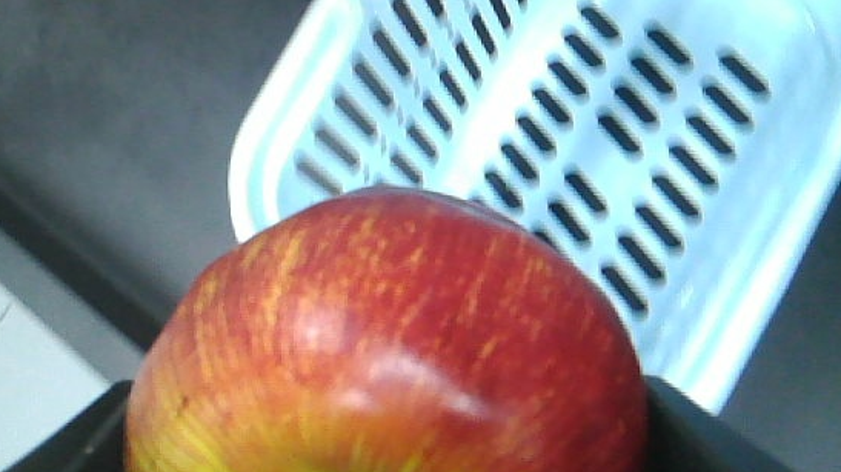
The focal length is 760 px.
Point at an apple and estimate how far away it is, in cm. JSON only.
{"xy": [388, 406], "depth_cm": 8.2}
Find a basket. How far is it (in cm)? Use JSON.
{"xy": [640, 76], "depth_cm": 40.4}
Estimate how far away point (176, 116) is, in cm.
50.7
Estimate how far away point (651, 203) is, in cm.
38.8
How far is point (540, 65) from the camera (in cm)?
42.0
